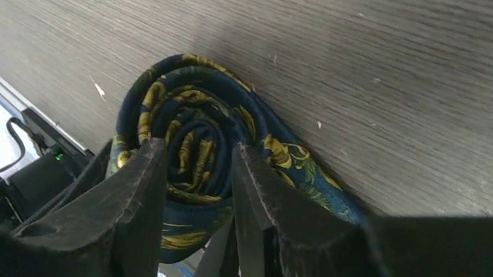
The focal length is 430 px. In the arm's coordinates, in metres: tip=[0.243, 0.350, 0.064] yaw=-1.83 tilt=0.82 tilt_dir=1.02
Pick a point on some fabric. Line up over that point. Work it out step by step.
Fabric: pixel (189, 105)
Going straight down, the gripper lands at: (289, 88)
Error right in the picture ≈ -0.028 m
Error up in the picture ≈ -0.007 m
Picture right, in the arm's axes = (cos(yaw), sin(yaw)) = (cos(-1.83), sin(-1.83)) = (-0.256, -0.967)
Picture up, in the arm's axes = (-sin(yaw), cos(yaw)) = (0.967, -0.256)
Move = error right × picture right + error up × picture up = -0.028 × (-0.256, -0.967) + (-0.007) × (0.967, -0.256) = (0.000, 0.029) m
Target = tip + move = (0.243, 0.350) + (0.000, 0.029) = (0.243, 0.379) m
Length of the move = √(0.000² + 0.029²) = 0.029 m
Lined up already (within 0.02 m)? 0.029 ≥ 0.02, so no
